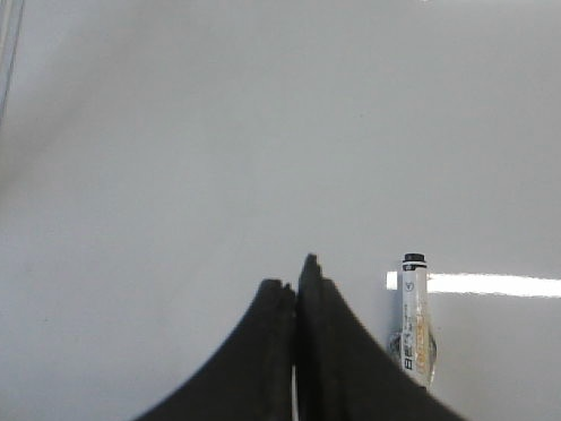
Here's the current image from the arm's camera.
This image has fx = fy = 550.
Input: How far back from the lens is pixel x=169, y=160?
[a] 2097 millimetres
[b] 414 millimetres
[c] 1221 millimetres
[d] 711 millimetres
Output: [b] 414 millimetres
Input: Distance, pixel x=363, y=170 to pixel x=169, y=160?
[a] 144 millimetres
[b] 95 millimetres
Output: [a] 144 millimetres
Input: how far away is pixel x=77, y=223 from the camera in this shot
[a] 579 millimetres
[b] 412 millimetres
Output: [b] 412 millimetres
